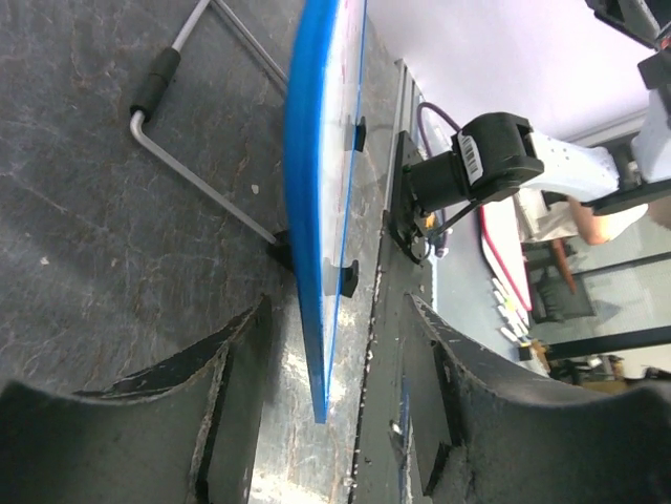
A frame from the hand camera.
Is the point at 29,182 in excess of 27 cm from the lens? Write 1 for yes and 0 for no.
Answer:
0
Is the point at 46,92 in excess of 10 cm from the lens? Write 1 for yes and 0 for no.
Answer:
1
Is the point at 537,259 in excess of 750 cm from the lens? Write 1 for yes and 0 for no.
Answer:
0
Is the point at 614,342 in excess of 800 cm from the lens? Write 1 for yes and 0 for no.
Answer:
0
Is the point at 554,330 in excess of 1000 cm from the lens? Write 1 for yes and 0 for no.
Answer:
0
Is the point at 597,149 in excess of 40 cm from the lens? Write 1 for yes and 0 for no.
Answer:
1
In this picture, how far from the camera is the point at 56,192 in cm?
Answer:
16.2
